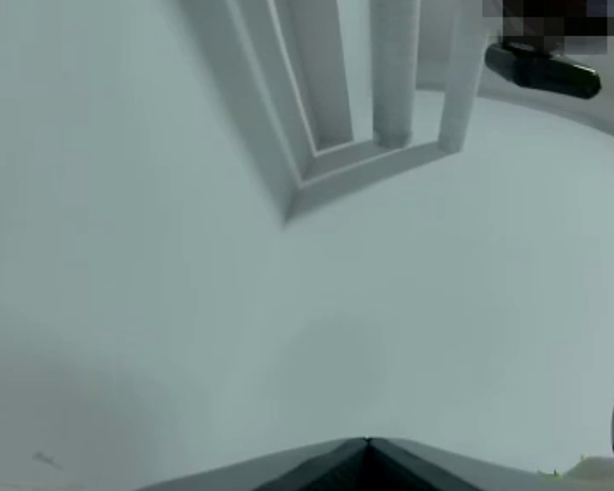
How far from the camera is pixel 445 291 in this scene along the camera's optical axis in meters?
0.540

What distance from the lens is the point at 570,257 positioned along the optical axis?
488 mm

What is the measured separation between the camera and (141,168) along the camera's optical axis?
37.0 centimetres

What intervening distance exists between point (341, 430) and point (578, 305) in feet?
2.187

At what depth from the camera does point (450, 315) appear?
0.504 m

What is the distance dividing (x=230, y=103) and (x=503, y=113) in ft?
3.660

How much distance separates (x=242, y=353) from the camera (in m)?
0.598

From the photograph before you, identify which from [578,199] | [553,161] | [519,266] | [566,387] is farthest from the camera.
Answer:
[553,161]

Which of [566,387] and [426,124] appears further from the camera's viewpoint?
[426,124]

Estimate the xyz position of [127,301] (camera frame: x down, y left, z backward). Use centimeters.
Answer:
(6.8, 26.4, -34.9)

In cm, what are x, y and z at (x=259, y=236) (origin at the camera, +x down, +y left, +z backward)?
(-2.3, 12.3, -68.9)

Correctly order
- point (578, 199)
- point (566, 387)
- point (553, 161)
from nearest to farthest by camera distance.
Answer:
point (566, 387) < point (578, 199) < point (553, 161)

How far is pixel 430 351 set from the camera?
0.471 metres

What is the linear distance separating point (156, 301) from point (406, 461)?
43.6cm

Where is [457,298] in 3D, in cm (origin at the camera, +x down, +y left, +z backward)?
(11.1, -34.7, -52.2)

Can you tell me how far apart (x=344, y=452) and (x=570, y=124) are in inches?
62.16

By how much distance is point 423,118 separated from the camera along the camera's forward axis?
0.986m

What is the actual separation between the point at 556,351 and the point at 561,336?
0.146 ft

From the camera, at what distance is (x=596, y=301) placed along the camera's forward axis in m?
0.398

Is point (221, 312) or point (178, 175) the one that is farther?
point (221, 312)

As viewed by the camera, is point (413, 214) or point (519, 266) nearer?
point (519, 266)

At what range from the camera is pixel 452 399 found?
0.399 m

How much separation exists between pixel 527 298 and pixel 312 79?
35.56 inches
